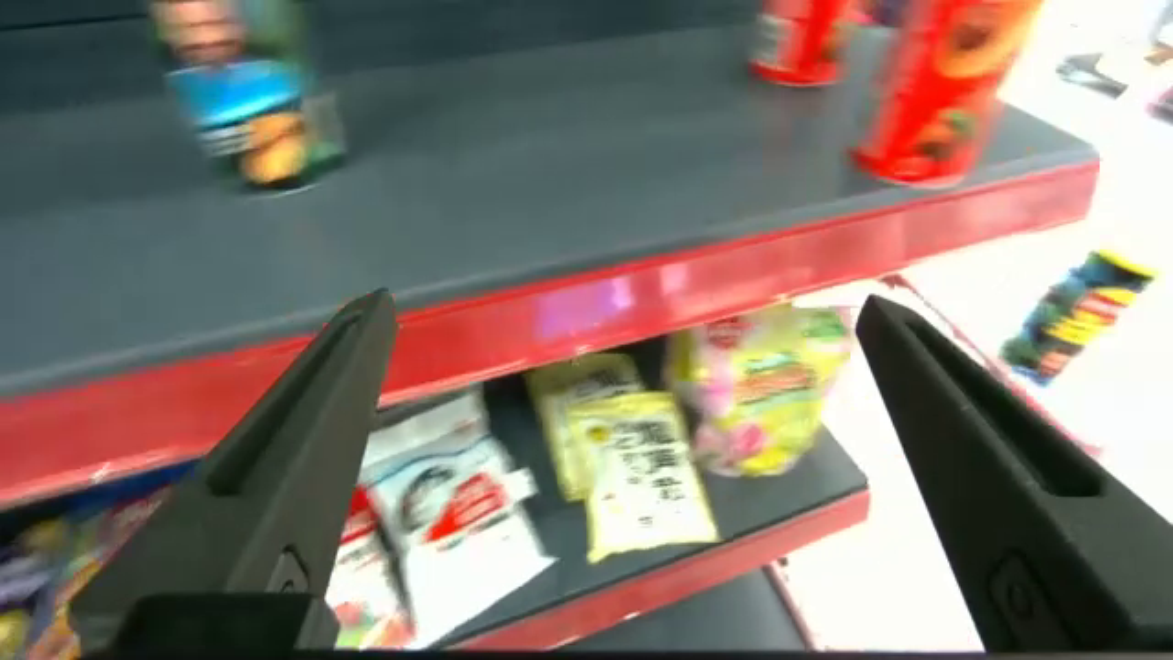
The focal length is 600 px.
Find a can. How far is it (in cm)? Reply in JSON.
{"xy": [963, 35], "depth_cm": 29.9}
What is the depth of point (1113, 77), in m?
2.70
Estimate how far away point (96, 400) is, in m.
0.24
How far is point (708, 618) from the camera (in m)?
0.96
